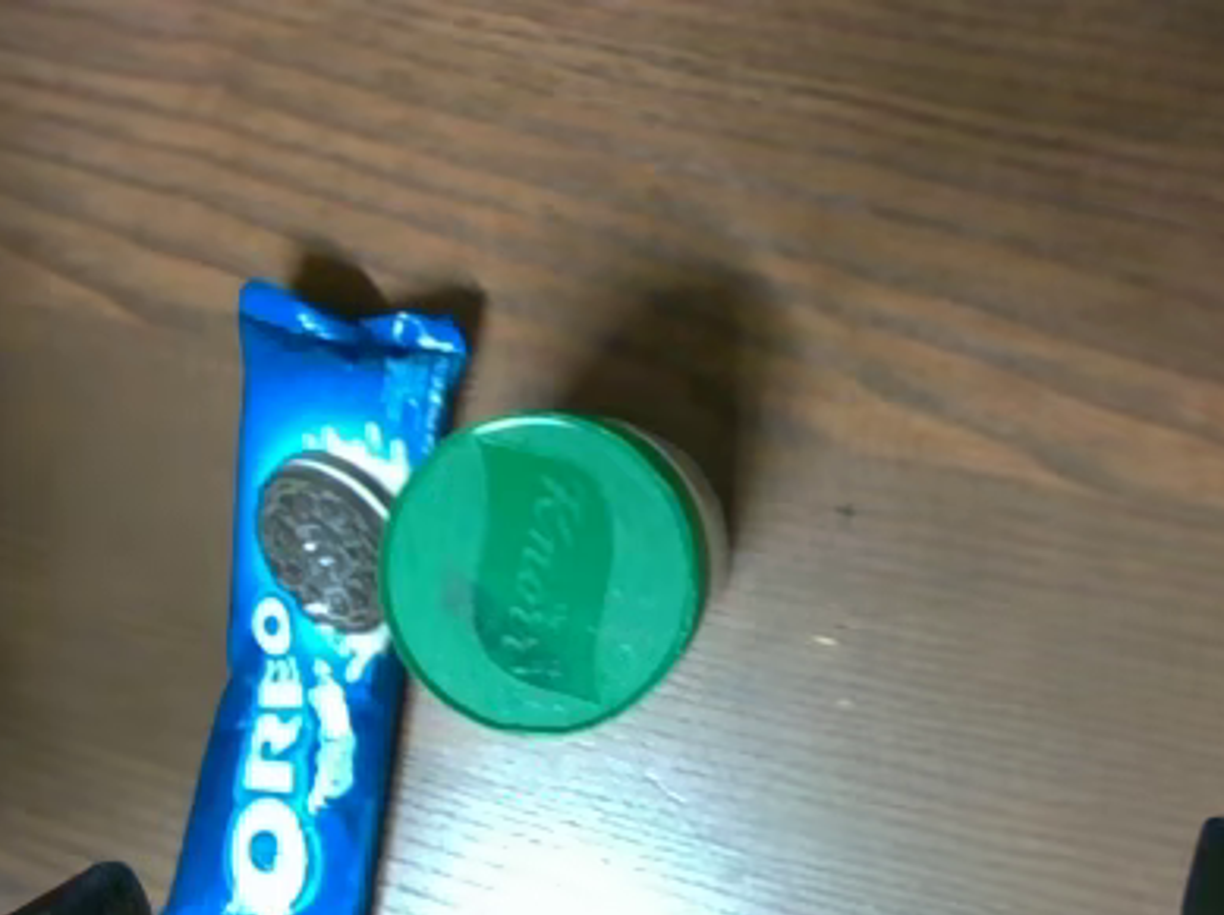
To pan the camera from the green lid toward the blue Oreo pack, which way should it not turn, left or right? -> right
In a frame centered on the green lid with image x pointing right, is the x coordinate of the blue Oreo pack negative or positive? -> negative
